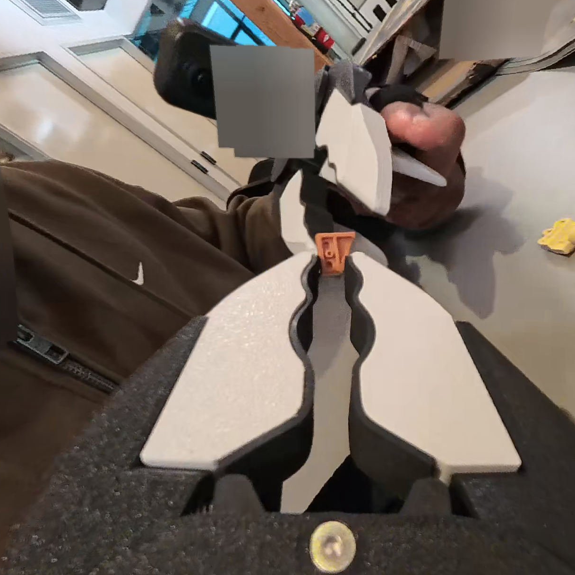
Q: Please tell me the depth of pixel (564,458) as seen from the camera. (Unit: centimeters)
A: 6.1 centimeters or so.
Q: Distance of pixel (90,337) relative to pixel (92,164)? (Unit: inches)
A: Somewhere around 111.5 inches.
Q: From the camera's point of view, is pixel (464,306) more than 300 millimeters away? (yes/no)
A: no
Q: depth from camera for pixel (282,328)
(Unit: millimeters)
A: Around 93 millimeters.
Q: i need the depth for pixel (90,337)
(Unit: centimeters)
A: Its depth is about 25.2 centimeters.
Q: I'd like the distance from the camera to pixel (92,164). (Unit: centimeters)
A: 269.9 centimeters from the camera.
